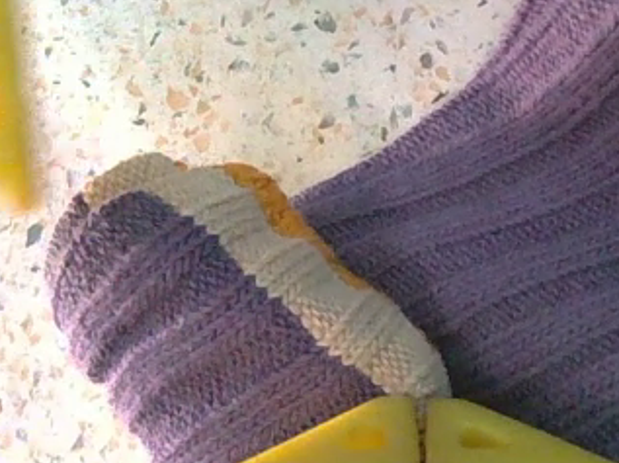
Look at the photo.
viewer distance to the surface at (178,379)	9.7 cm
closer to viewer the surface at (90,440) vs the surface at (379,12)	the surface at (379,12)
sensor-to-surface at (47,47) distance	16.3 cm
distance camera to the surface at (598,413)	8.9 cm
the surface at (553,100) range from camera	9.7 cm
